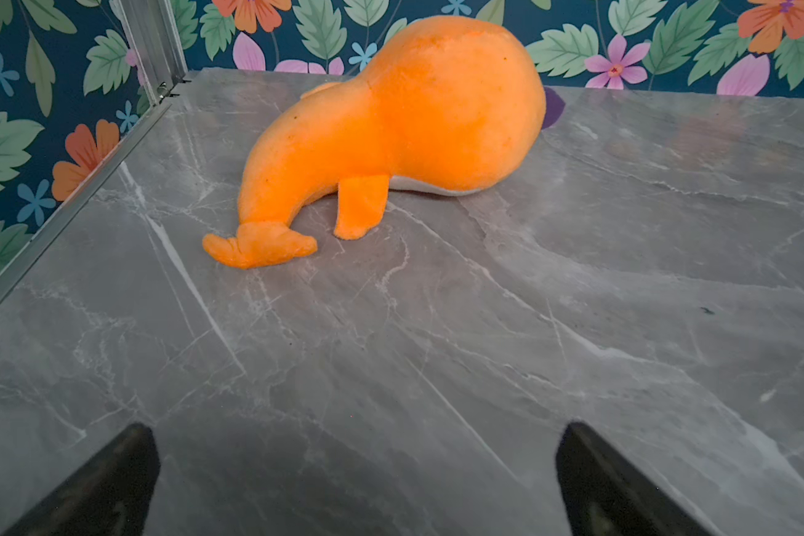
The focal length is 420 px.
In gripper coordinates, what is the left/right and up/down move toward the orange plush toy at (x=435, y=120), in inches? Go 1.6 in to the right and 0.9 in up.
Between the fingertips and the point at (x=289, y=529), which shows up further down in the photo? In the photo, the point at (x=289, y=529) appears further down.
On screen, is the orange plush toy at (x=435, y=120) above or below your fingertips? The orange plush toy at (x=435, y=120) appears above the fingertips in the shot.
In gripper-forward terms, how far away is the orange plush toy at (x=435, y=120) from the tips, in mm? Something like 168 mm.
